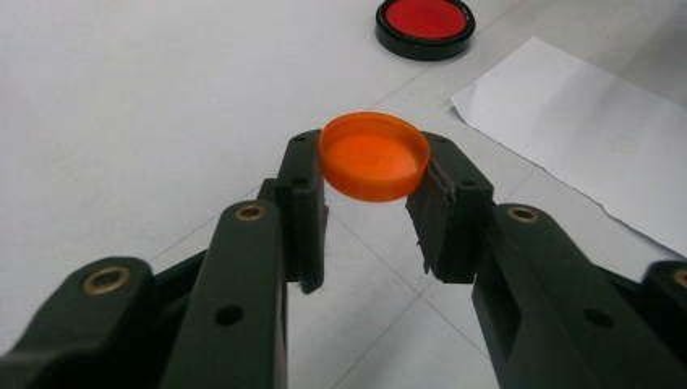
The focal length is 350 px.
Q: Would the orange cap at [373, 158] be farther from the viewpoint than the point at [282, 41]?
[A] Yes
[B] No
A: B
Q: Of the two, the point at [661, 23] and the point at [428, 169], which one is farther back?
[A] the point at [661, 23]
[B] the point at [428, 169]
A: A
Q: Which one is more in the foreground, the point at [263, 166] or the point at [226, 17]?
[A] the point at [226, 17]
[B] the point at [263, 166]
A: B
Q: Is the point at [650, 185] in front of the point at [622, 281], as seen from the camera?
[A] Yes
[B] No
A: B
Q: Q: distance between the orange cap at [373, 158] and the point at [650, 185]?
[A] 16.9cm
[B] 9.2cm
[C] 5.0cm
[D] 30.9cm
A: A
